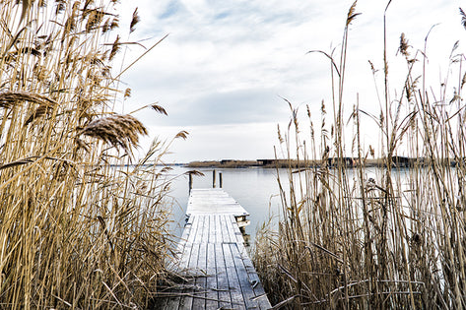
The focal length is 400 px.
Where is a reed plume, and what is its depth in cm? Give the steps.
Position in the image: (116, 131)
Endpoints: (84, 128), (146, 134)
Size in the image = sqrt((146 - 84)**2 + (134 - 128)**2) = 62 px
True size ~ 21.0 cm
Distance from the camera = focal length * true size / size in the image = 400 * 21.0 / 62 = 135.5 cm
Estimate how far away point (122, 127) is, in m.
1.33
